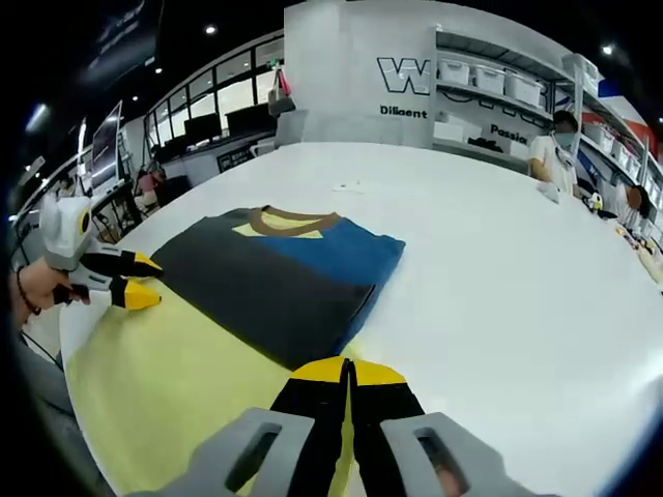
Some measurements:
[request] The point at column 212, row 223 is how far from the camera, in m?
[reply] around 0.313 meters
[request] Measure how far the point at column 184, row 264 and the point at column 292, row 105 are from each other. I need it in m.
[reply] around 2.581 meters
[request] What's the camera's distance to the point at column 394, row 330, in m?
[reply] around 0.164 meters
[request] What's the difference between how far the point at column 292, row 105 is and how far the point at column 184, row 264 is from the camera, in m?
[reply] around 1.809 meters
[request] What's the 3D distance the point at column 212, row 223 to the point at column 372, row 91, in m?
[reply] around 2.542 meters
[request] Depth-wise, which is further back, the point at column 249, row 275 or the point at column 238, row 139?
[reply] the point at column 238, row 139
